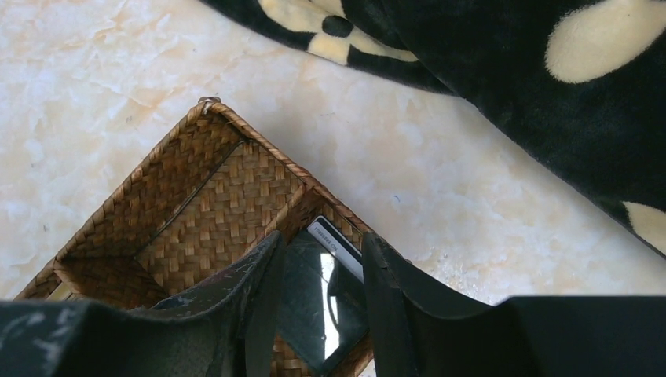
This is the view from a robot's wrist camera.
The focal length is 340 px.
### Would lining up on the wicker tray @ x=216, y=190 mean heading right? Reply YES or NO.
NO.

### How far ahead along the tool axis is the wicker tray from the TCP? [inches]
4 inches.

